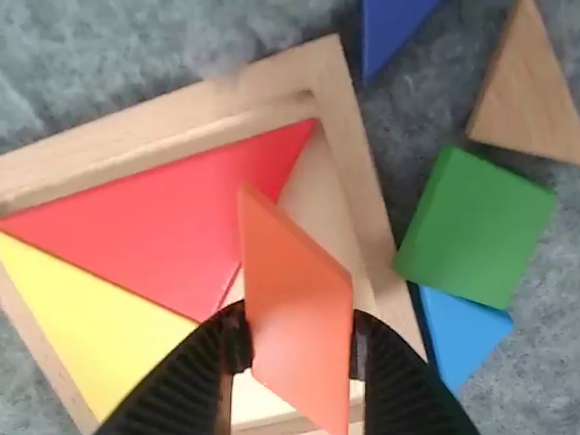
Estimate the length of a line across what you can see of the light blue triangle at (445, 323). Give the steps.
Real span ≈ 2.7 cm
Opposite edges: (421, 303), (485, 356)
Apparent span = √((485 - 421)² + (356 - 303)²) = 83 px
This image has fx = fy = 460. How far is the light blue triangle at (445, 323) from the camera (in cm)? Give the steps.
Distance = focal length · real span / apparent span = 460 · 2.7 / 83 = 15.0 cm
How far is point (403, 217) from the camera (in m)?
0.14
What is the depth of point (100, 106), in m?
0.13
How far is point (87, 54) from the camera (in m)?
0.13
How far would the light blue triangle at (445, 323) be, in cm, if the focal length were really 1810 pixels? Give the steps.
Distance = focal length · real span / apparent span = 1810 · 2.7 / 83 = 58.9 cm
